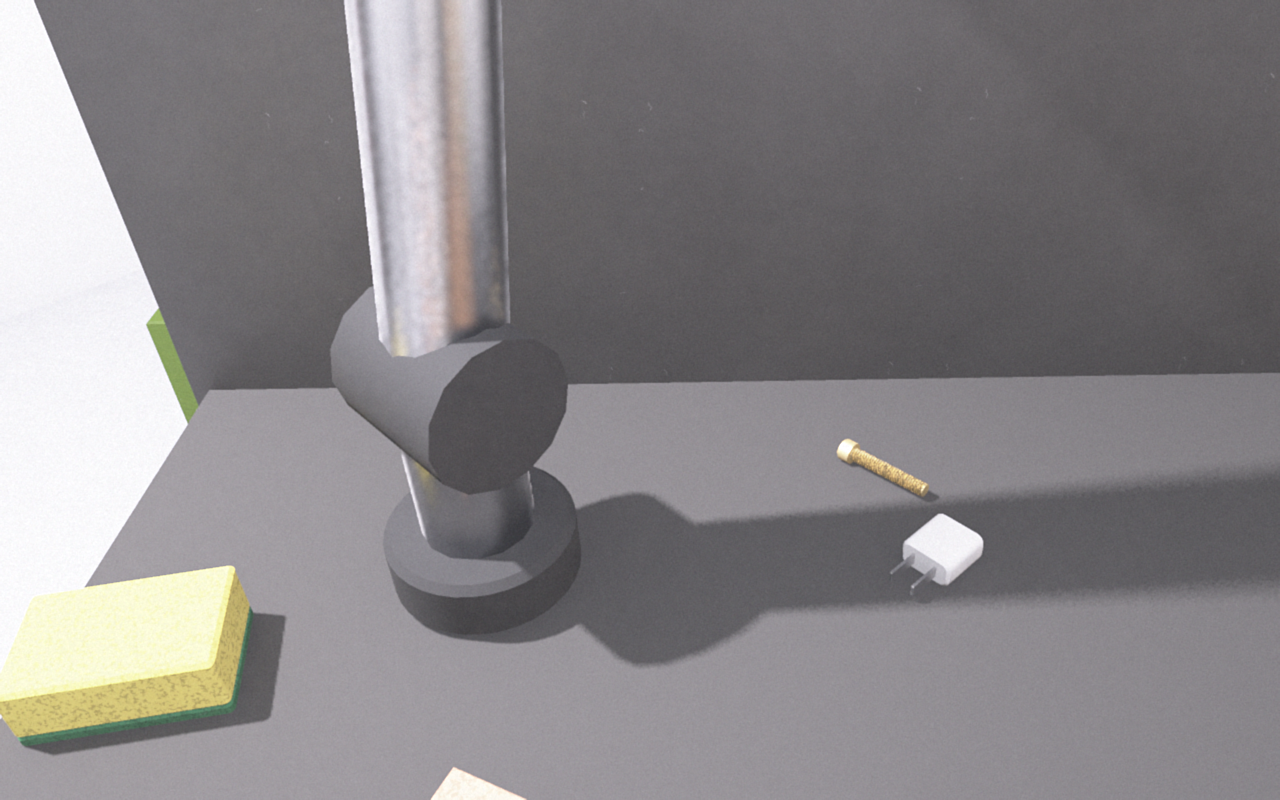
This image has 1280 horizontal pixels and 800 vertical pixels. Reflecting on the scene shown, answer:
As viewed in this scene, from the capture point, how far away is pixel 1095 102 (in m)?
0.54

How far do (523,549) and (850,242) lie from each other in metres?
0.26

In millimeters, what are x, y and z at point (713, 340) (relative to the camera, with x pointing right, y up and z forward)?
(45, 37, 644)

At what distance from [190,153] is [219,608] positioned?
26.2 centimetres

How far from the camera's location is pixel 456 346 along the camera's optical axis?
16.93 inches

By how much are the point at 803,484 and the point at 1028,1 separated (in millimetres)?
272

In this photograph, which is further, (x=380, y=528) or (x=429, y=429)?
(x=380, y=528)

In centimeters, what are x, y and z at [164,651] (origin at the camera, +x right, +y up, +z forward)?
(-21.4, -11.3, 47.0)

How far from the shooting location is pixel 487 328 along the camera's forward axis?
0.44 metres

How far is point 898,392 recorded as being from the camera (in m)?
0.64

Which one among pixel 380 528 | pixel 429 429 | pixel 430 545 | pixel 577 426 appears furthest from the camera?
pixel 577 426

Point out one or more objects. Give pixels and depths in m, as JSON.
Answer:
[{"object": "sponge", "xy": [126, 656], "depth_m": 0.469}, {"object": "plug", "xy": [939, 552], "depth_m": 0.514}]

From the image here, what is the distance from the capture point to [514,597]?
498 millimetres

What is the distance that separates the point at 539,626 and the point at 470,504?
7.6cm

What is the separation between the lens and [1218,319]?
0.61 m

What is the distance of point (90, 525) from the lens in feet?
6.28

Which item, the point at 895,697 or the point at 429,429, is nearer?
the point at 429,429

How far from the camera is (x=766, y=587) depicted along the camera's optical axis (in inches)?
20.66
